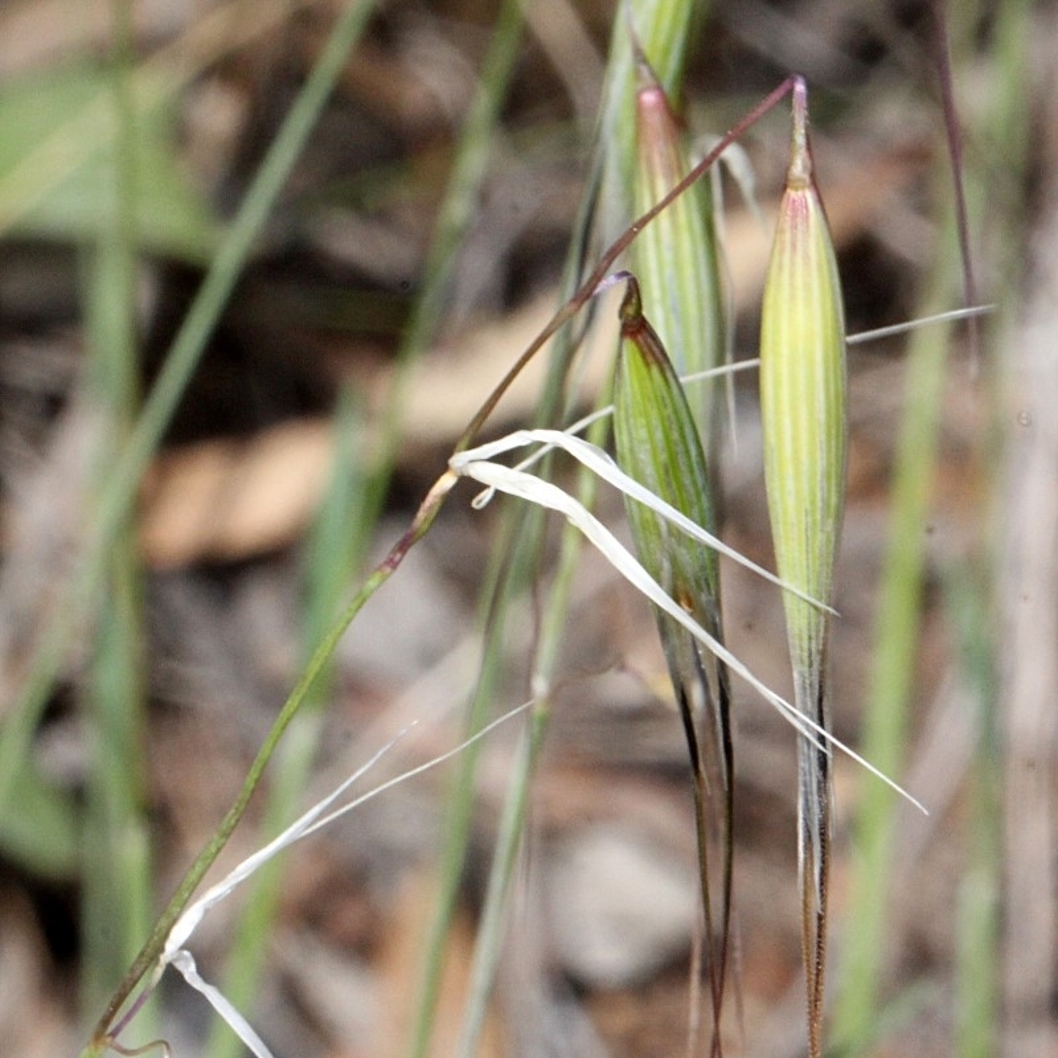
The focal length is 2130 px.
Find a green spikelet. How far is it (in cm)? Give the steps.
Location: (676, 249)
Opposite edges: (640, 54), (708, 451)
Size in the image = √((708 − 640)² + (451 − 54)²) = 403 px
True size ≈ 2.1 cm
Distance from the camera = focal length × true size ÷ size in the image = 2130 × 2.1 ÷ 403 = 11.1 cm
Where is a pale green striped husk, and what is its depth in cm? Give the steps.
Location: (693, 590)
Opposite edges: (630, 278), (714, 1040)
Size in the image = √((714 − 630)² + (1040 − 278)²) = 767 px
True size ≈ 3.7 cm
Distance from the camera = focal length × true size ÷ size in the image = 2130 × 3.7 ÷ 767 = 10.3 cm
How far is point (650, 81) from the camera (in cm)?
10.9
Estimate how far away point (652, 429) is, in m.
0.101
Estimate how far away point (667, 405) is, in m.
0.100
